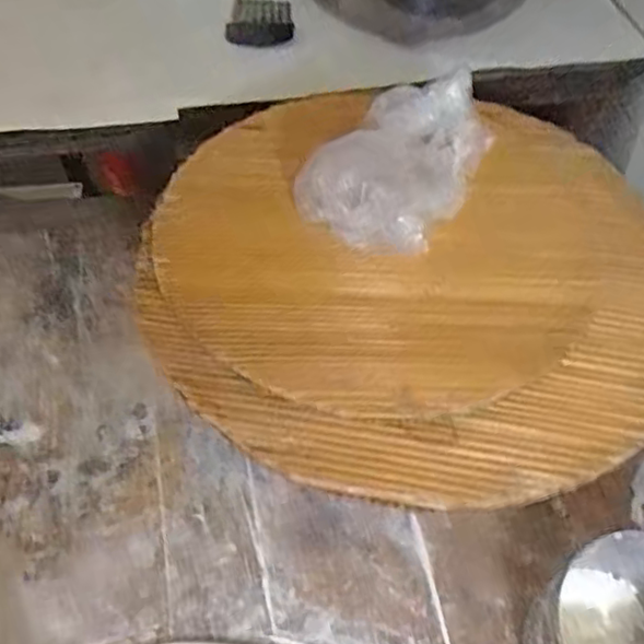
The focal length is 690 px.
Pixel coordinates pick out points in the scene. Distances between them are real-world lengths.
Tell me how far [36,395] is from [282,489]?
27.0 cm

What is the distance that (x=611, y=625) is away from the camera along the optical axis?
0.530m

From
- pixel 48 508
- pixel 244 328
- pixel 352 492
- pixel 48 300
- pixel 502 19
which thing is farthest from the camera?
pixel 502 19

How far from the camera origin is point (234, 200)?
0.606 metres

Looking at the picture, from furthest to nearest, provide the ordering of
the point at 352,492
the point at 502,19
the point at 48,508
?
the point at 502,19 > the point at 48,508 > the point at 352,492

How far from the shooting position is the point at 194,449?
2.053 ft

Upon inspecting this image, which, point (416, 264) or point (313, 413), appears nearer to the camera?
point (313, 413)

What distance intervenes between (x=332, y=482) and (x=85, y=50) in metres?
0.640

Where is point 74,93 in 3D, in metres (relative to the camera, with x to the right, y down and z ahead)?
(-0.264, -0.240, 0.785)

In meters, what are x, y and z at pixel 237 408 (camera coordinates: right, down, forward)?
(-0.059, 0.061, 0.479)

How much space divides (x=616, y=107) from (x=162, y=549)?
0.722m

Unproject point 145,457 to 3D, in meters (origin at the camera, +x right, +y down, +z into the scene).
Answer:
(-0.160, 0.124, 0.621)

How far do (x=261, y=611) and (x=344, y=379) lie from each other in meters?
0.208

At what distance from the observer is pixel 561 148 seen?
0.674 metres

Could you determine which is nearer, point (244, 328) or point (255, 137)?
point (244, 328)

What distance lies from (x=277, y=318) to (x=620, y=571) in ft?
1.144

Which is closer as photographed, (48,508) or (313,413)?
(313,413)

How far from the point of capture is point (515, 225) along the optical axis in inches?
23.25

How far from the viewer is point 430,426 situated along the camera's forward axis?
1.541 ft

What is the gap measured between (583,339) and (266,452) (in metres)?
0.258

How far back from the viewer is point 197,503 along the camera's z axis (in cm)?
59.1

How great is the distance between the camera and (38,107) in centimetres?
78.7

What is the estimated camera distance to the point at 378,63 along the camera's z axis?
2.803 ft
